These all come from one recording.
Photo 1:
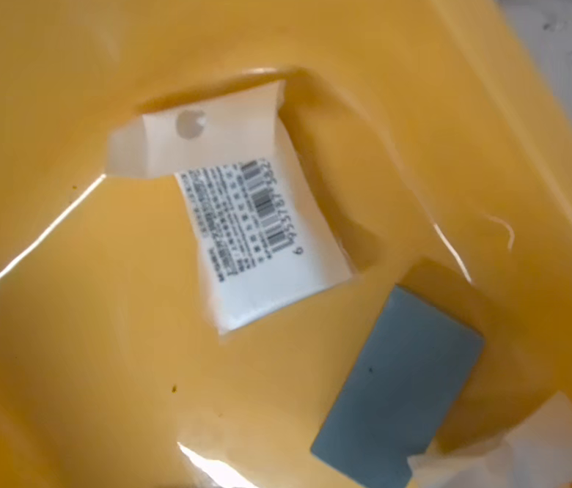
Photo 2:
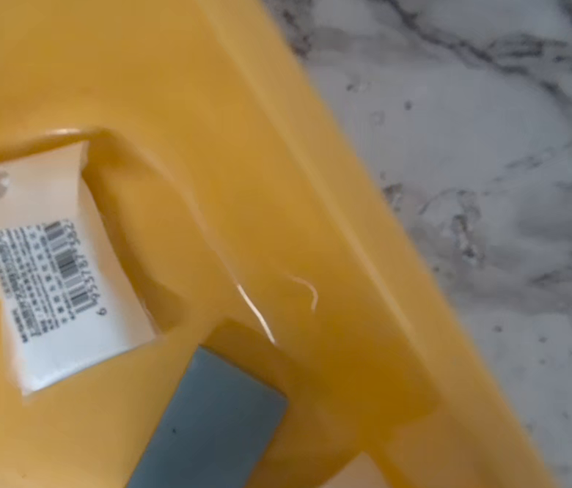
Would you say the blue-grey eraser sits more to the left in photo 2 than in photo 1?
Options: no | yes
yes
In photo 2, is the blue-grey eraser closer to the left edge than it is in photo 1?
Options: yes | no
yes
